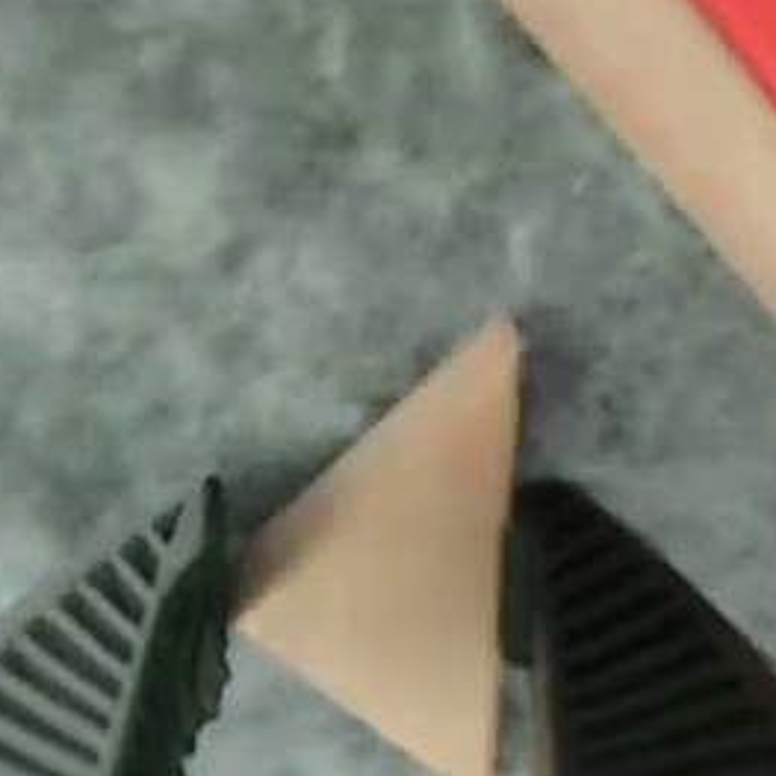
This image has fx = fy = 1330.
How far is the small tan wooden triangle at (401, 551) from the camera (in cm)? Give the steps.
Physical span ≈ 2.1 cm
Edge pixels: (254, 541), (498, 558)
Span in the image = sqrt((498 - 254)^2 + (558 - 541)^2) = 245 px
Distance from the camera = focal length * physical span / span in the image = 1330 * 2.1 / 245 = 11.4 cm
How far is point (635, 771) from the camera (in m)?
0.089
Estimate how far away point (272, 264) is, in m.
0.107
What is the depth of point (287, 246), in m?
0.106
